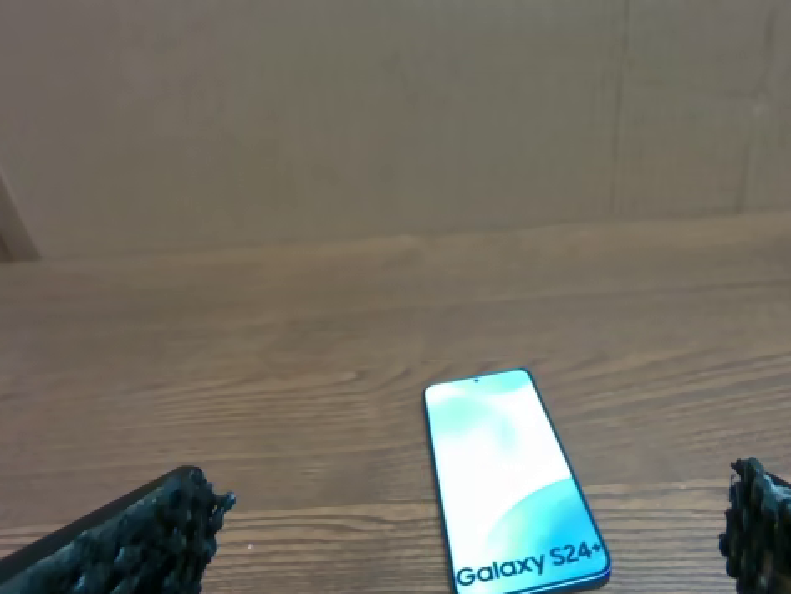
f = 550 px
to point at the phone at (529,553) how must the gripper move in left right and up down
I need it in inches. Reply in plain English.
You'd go 1.0 in to the right and 5.9 in down.

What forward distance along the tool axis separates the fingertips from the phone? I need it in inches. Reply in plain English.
Around 4.3 in to go.

